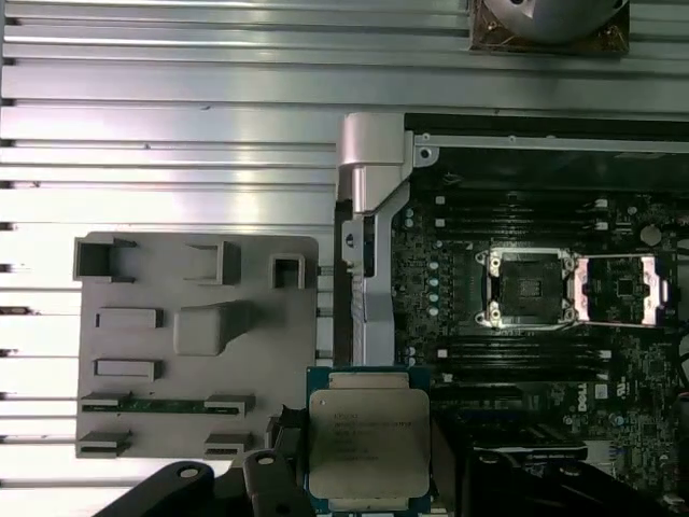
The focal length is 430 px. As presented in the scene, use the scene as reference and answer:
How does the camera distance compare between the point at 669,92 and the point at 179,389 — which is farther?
the point at 669,92

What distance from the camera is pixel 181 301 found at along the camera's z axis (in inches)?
15.61

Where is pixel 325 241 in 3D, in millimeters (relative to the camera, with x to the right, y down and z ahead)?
(-16, -22, 410)

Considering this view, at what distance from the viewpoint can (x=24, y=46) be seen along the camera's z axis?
16.13 inches

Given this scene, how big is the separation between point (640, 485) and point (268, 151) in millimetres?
468

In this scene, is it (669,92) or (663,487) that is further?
(669,92)

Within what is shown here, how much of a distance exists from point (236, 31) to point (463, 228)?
11.54 inches

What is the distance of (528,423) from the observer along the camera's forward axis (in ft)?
1.189

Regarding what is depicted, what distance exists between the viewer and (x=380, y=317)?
24.1 cm

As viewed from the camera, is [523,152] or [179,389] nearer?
[523,152]

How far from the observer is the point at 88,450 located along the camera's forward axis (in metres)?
0.367

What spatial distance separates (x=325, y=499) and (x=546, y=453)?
0.777 ft

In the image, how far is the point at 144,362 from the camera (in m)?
0.382

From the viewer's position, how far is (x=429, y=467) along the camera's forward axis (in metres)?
0.151

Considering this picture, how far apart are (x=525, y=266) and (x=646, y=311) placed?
10.0 cm

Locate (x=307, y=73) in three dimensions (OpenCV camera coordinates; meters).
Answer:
(-0.035, -0.187, 0.416)

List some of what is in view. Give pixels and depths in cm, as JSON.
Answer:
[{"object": "cpu", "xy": [366, 443], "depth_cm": 15.0}, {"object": "motherboard socket", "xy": [526, 289], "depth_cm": 39.1}, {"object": "grey fixture plate", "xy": [193, 345], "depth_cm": 25.9}]

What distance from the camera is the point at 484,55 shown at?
1.388 ft
